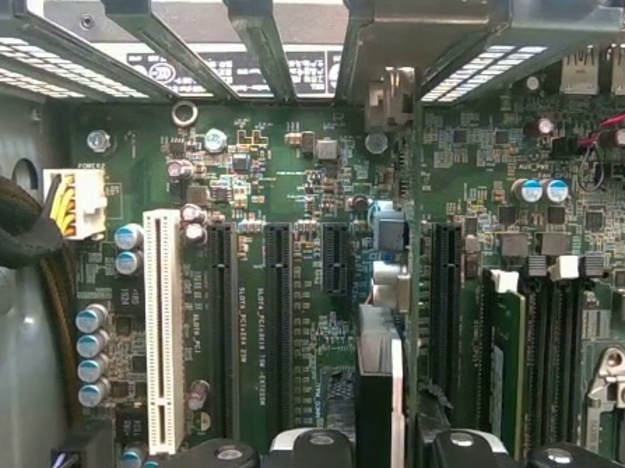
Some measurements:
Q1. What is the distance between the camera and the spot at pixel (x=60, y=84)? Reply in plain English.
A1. The camera is separated from the spot at pixel (x=60, y=84) by 16.2 cm.

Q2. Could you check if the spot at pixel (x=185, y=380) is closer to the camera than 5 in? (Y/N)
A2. N

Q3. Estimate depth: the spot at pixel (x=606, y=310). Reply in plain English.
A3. Seen from the camera, the spot at pixel (x=606, y=310) lies at a depth of 20.4 cm.

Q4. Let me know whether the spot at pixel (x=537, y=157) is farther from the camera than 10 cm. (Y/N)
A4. Y

